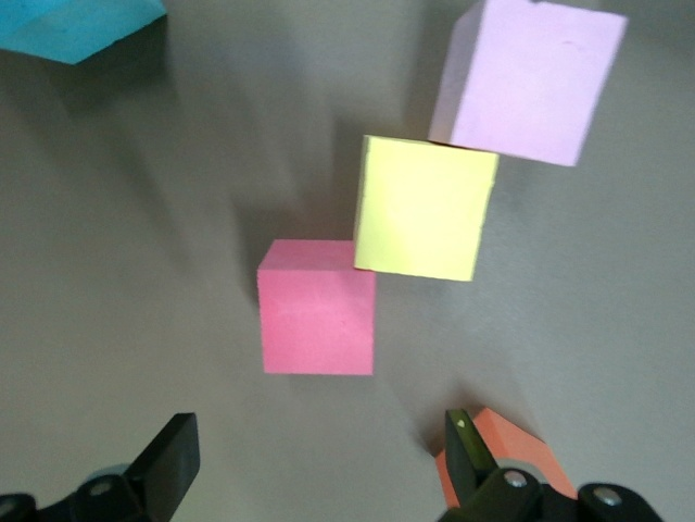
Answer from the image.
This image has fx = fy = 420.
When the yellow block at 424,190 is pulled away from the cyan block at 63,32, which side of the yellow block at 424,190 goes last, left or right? Left
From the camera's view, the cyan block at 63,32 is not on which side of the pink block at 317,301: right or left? Right
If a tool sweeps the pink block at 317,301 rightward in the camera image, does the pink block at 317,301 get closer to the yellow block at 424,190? Yes
